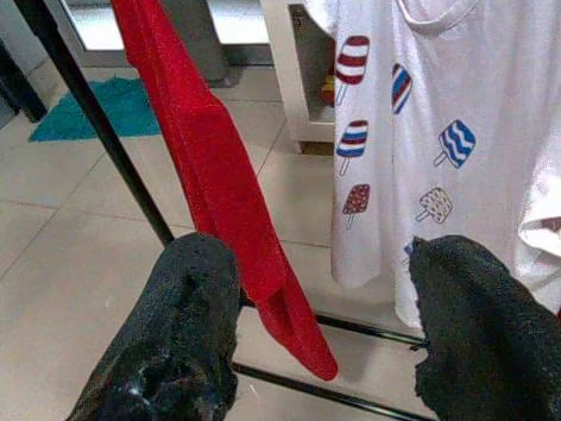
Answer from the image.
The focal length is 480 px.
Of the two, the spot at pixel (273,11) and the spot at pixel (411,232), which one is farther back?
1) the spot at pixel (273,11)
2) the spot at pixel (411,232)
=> 1)
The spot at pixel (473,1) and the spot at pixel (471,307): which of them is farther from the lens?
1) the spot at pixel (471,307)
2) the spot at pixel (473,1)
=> 2)
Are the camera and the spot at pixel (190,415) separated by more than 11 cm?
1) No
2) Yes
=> 1)
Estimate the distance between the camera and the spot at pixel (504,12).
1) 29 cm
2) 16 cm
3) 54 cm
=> 1)
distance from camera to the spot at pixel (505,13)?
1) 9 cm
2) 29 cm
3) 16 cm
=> 2)
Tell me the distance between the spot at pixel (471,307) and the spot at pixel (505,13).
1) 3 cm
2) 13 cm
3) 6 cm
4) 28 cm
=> 4)
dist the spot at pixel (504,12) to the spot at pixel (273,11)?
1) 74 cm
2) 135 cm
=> 1)
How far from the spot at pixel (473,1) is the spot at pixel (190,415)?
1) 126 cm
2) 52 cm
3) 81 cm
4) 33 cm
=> 4)
